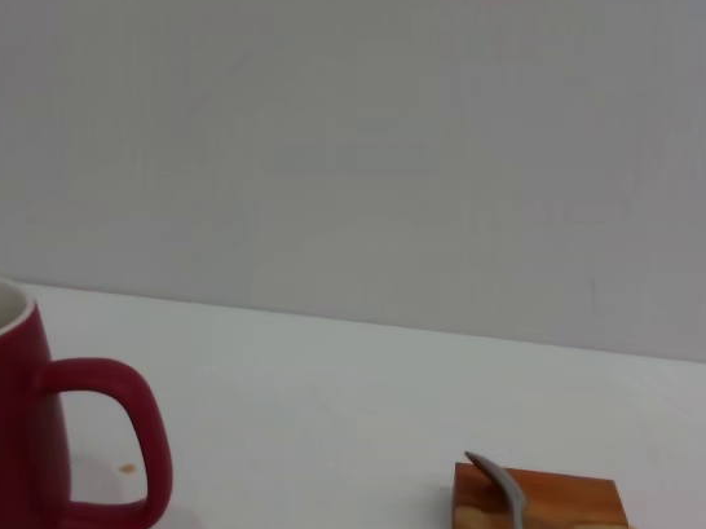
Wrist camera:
Operator: Which sits in front relative to the camera, the point at pixel column 516, row 508 or the spot at pixel column 26, row 53?
Robot: The point at pixel column 516, row 508
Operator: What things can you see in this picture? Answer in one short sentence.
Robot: A red mug and a brown block-like object with a curved grey piece on it sit on a white surface in front of a plain pale wall.
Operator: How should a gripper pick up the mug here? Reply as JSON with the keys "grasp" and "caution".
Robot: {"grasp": "Close around the handle and keep the mug upright", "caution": "Lift slowly, since the inside can't be seen well and it may hold liquid"}
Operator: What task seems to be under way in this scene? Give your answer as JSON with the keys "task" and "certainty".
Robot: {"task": "Unclear; possibly a tabletop task involving the objects on the white surface", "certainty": "low"}
Operator: Can you tell me which is farther away, the spot at pixel column 148, row 433 or the spot at pixel column 93, row 203?
Robot: The spot at pixel column 93, row 203
